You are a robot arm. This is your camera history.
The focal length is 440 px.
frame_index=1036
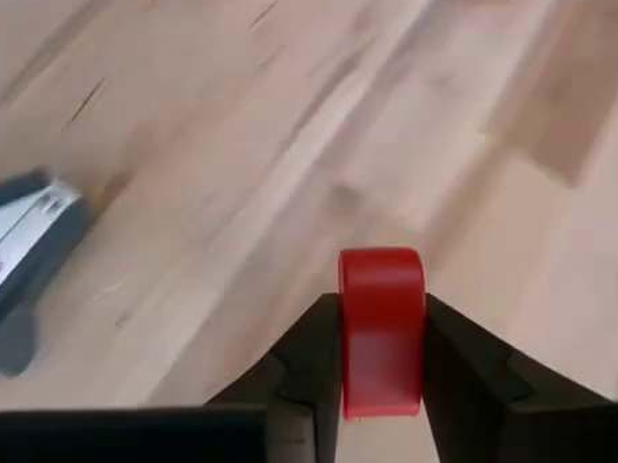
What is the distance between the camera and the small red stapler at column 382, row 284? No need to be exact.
4 in
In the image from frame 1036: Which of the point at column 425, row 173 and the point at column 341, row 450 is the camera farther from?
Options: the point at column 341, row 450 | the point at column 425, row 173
the point at column 425, row 173
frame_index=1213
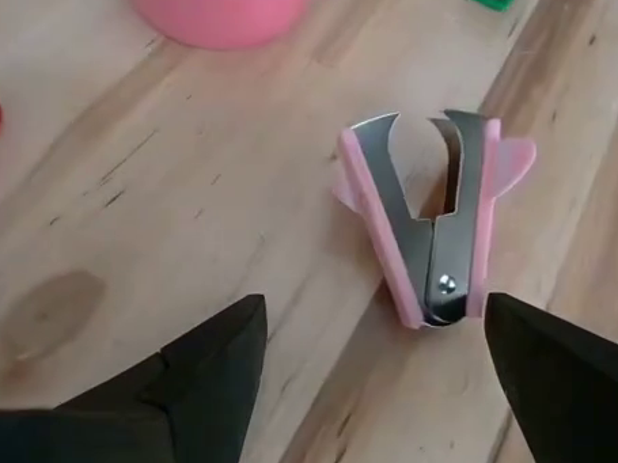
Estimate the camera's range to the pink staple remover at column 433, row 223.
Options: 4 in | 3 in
4 in
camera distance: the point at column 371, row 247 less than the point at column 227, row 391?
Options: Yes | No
No
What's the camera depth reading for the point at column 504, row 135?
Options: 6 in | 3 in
6 in
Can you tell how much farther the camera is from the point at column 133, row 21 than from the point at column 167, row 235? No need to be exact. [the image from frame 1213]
1 in
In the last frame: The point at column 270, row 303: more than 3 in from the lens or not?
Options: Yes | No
Yes
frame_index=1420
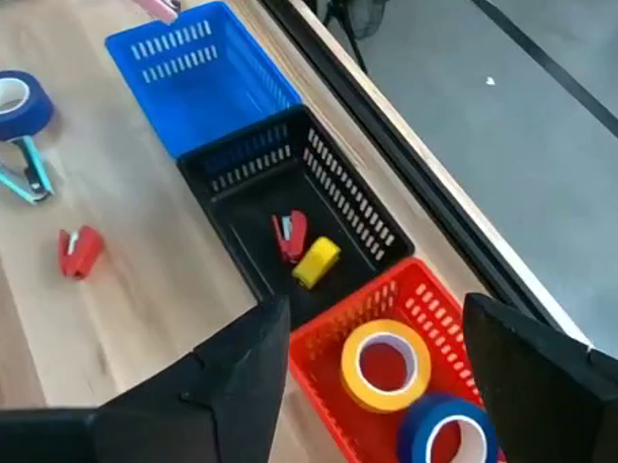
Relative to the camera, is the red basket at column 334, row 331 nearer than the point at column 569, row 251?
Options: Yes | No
Yes
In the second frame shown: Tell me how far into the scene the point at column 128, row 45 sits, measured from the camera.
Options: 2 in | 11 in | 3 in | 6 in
6 in
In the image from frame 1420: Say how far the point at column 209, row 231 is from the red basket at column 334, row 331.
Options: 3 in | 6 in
6 in
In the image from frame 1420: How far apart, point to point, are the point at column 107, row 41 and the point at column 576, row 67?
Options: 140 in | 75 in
75 in
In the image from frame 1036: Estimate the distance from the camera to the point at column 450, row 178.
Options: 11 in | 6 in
6 in
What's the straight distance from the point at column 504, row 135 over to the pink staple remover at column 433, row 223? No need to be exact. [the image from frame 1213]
2 in
